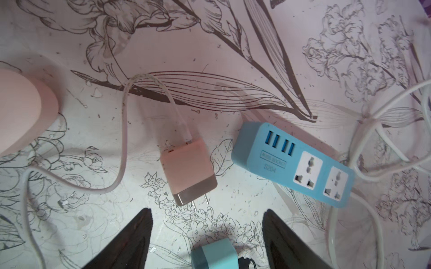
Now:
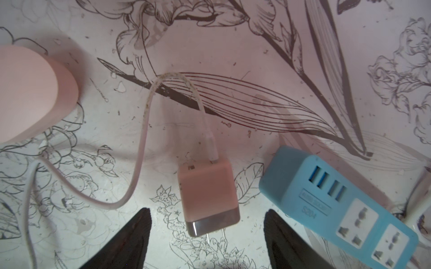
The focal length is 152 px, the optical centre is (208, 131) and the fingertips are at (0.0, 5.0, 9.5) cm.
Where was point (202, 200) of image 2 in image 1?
[184, 174]
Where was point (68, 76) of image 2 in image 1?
[47, 90]
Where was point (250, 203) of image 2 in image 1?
[226, 173]
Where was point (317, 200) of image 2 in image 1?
[274, 157]
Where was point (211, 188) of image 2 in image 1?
[189, 163]
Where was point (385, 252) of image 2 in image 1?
[332, 189]
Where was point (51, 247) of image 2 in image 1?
[54, 246]
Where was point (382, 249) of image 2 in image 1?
[330, 186]
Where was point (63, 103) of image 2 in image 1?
[46, 114]
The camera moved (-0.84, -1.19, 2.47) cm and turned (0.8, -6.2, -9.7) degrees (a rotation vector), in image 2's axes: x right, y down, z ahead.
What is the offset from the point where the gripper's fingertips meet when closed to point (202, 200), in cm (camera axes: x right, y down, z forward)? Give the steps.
Same point in image 1: (184, 174)
Lens distortion: small
Corrected for the turn = (184, 174) rotated by (-0.8, 6.2, 9.7) degrees = (194, 172)
Shift in y = 172 - 200 = -28 px
Pixels from centre = 172 - 131 = 41 px
Depth = (focal length * move down - pixels from centre * move ahead) / shift = (152 * (-1.19) - 41 * 2.47) / (-28) = (-180.88 - 101.27) / (-28) = -282.15 / (-28) = 10.1 cm
Right of the camera ~ -0.4 cm
Down from the camera ~ 4.3 cm
Offset = (right, down, depth) - fingertips = (-0.4, 4.3, 10.1) - (0.0, 5.0, 9.5) = (-0.4, -0.7, 0.6) cm
Between the fingers? maybe
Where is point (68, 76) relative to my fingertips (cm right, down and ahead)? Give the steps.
Same point in image 1: (47, 90)
Lens distortion: small
Corrected for the turn = (47, 90) rotated by (-0.8, 6.2, 9.7) degrees = (87, 73)
Shift in x = 87 - 68 = 19 px
Pixels from centre = 87 - 208 = -121 px
Depth = (focal length * move right - pixels from centre * move ahead) / shift = (152 * (-0.84) - (-121) * 2.47) / 19 = (-127.68 - (-298.87)) / 19 = 171.19 / 19 = 9.0 cm
Right of the camera ~ -8.3 cm
Down from the camera ~ -3.1 cm
Offset = (right, down, depth) - fingertips = (-8.3, -3.1, 9.0) - (0.0, 5.0, 9.5) = (-8.3, -8.1, -0.5) cm
Between the fingers? no
